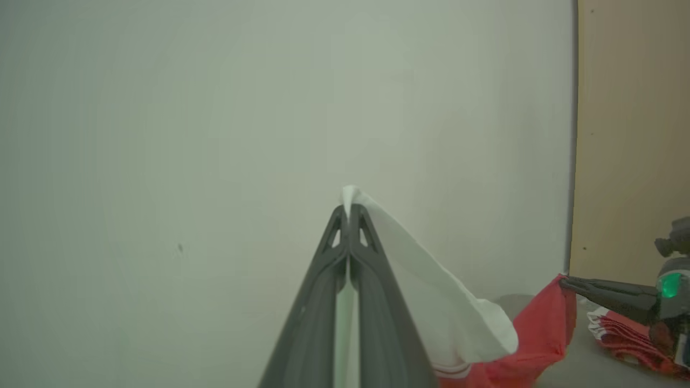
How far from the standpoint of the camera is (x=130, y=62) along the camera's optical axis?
309mm

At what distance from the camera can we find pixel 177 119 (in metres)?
0.340

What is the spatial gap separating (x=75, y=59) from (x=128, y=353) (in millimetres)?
368

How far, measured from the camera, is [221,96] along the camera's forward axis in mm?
361

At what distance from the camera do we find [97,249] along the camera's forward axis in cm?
30.2

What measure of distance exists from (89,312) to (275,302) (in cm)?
23.7

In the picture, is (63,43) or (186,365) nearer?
(63,43)

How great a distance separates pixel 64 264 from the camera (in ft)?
0.937

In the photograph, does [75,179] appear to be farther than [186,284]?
No

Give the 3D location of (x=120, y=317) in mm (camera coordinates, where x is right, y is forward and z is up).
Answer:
(-286, 317, -143)

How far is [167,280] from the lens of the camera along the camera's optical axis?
0.345m

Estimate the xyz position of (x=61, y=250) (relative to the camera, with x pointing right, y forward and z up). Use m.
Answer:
(-0.331, 0.284, -0.053)

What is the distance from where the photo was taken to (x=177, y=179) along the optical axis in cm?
34.5

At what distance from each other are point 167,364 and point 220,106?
1.210 ft

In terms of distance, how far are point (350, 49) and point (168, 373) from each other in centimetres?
55.9

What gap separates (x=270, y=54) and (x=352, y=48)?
13.5cm

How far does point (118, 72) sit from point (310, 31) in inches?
10.33

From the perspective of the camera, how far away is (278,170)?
1.331ft

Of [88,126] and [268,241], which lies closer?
[88,126]

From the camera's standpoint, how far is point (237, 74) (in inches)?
14.35

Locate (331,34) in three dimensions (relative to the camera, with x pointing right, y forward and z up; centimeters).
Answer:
(-2.1, 40.4, 27.0)
